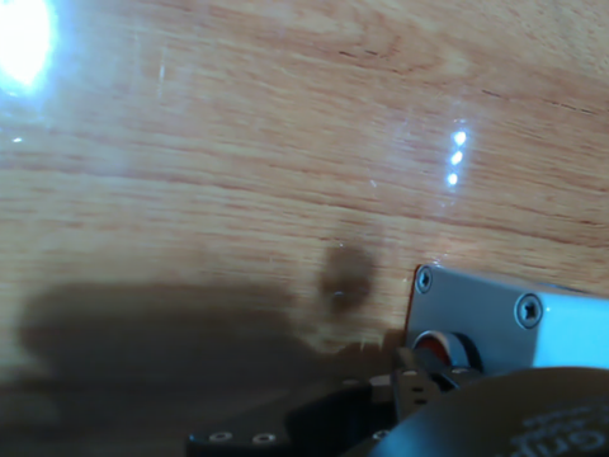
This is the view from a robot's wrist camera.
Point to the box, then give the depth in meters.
(562,323), 0.187 meters
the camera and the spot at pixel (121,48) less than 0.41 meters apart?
Yes
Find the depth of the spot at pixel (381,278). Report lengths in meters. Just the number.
0.250
